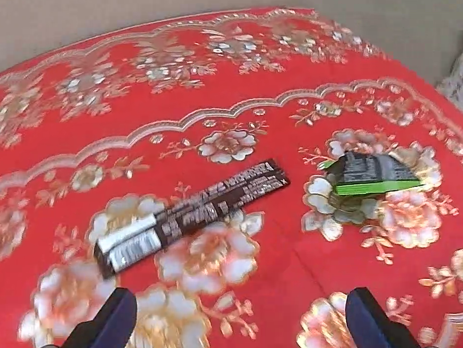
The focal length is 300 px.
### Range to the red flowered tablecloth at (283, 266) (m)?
0.185

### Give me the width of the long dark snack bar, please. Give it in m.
0.022

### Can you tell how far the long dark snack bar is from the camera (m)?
0.193

